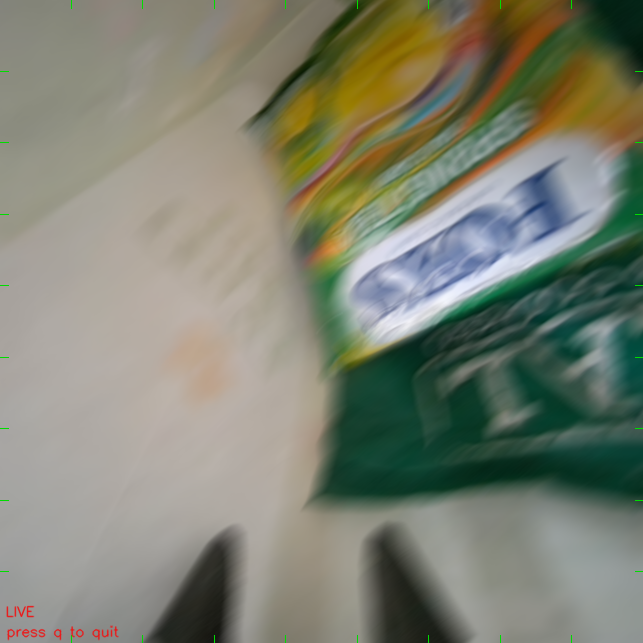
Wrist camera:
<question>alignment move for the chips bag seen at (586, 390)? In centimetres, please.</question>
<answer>8.5 centimeters right, 2.8 centimeters up.</answer>
